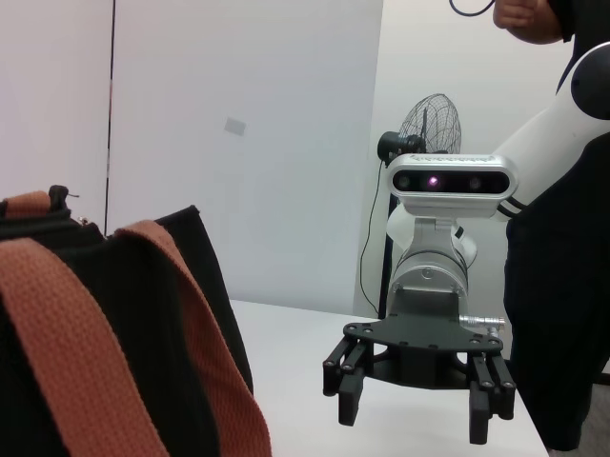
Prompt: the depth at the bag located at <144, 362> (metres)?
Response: 0.202 m

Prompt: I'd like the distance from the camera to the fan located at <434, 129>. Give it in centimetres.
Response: 253.7 cm

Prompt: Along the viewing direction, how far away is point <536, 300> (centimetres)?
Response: 103.1 cm

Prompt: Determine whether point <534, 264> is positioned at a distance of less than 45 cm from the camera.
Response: no

